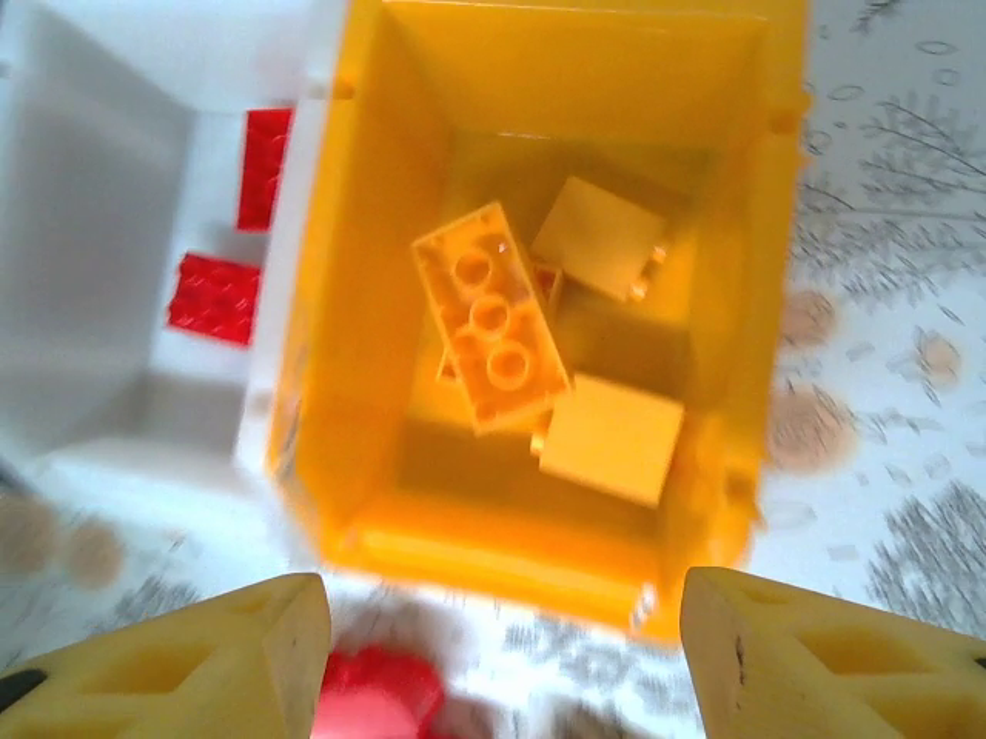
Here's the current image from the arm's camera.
In the wrist view, the vertical jog that puts the tool tip in line with the white bin @ x=93, y=231 is 0.024 m up.
Aligning the TCP with the white bin @ x=93, y=231 requires a shift to the left.
With respect to the fingers, the orange-yellow bin @ x=347, y=308 is located on the left.
Measured from the camera, the orange-yellow bin @ x=347, y=308 is 0.175 m away.
For the fingertips to be even with the white bin @ x=93, y=231, the arm must advance 0.157 m.
